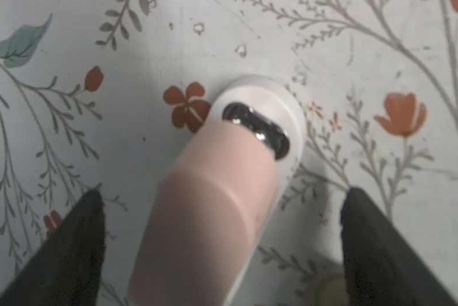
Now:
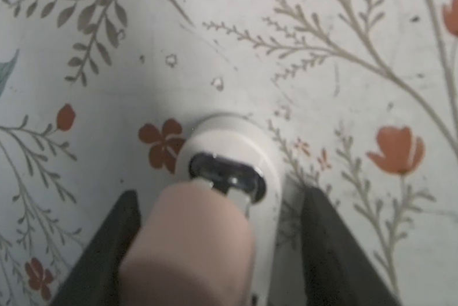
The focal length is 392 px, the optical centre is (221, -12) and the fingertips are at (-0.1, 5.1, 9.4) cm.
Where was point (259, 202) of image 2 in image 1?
[281, 158]
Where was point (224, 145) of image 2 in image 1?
[256, 100]
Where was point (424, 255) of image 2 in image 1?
[421, 209]
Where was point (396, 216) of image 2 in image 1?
[397, 174]
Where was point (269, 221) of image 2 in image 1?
[284, 173]
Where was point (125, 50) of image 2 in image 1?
[155, 17]
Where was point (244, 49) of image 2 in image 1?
[268, 19]
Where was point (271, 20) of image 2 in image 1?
out of view
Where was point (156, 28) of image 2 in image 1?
out of view
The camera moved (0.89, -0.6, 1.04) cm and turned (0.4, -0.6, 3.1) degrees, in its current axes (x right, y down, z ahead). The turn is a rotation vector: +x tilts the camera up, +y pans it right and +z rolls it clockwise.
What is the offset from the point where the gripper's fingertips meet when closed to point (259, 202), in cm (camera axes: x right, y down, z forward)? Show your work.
In image 1: (281, 158)
Lens distortion: small
Corrected for the turn = (281, 158) rotated by (-0.4, 0.6, -3.1) degrees = (295, 158)
Parallax in y = 158 - 202 = -44 px
Pixels from centre = 158 - (-12) = 170 px
Depth = (focal length * move down - pixels from centre * move ahead) / parallax = (392 * (-0.6) - 170 * 1.04) / (-44) = (-235.2 - 176.8) / (-44) = -412 / (-44) = 9.4 cm
Right of the camera ≈ 0.9 cm
Down from the camera ≈ 4.8 cm
Offset = (right, down, depth) - fingertips = (0.9, 4.8, 9.4) - (-0.1, 5.1, 9.4) = (1.0, -0.3, 0.0) cm
Between the fingers? yes
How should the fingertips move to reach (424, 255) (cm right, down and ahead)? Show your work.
In image 1: (421, 209)
Lens distortion: small
Corrected for the turn = (421, 209) rotated by (-0.4, 0.6, -3.1) degrees = (439, 202)
Parallax in y = 202 - 255 = -53 px
Pixels from centre = 202 - (-12) = 214 px
Depth = (focal length * move down - pixels from centre * move ahead) / parallax = (392 * (-0.6) - 214 * 1.04) / (-53) = (-235.2 - 222.56) / (-53) = -457.76 / (-53) = 8.6 cm
Right of the camera ≈ 4.5 cm
Down from the camera ≈ 5.5 cm
Offset = (right, down, depth) - fingertips = (4.5, 5.5, 8.6) - (-0.1, 5.1, 9.4) = (4.6, 0.4, -0.8) cm
Between the fingers? maybe
